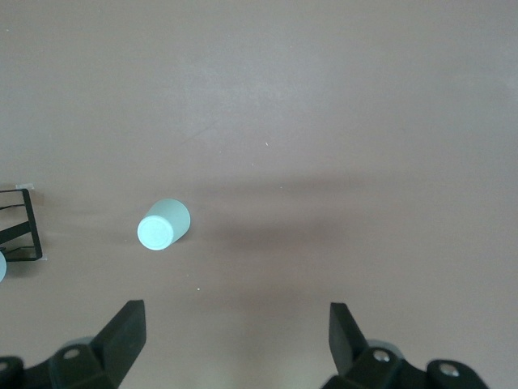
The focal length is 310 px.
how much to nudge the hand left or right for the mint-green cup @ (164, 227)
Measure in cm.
13.4 cm left.
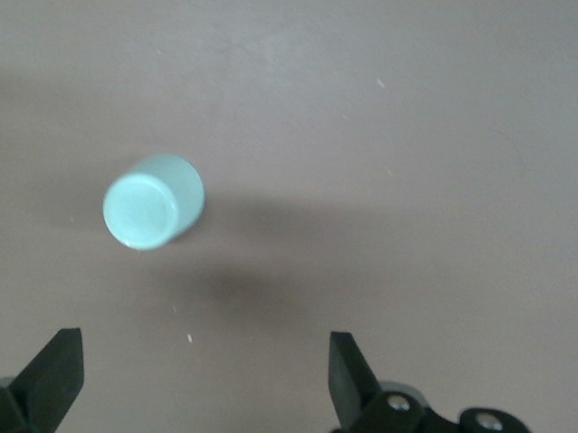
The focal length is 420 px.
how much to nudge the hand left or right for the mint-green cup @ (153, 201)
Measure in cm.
4.9 cm left.
